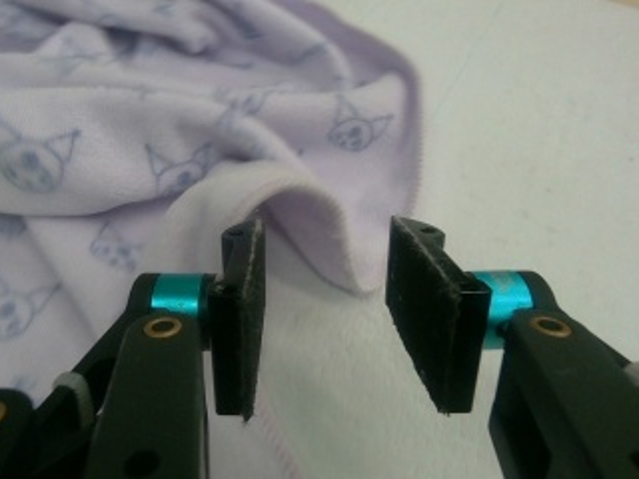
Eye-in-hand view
**Question:** depth of point 228,346
[millimetres] Return JSON.
**Answer:** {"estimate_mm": 73}

**Question:** Tell me the distance from the camera to point 436,264. [millimetres] Return JSON.
**Answer:** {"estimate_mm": 84}

**Question:** Is the separation between the cloth at 60,128 and the camera under 120 millimetres? Return JSON.
**Answer:** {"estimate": false}

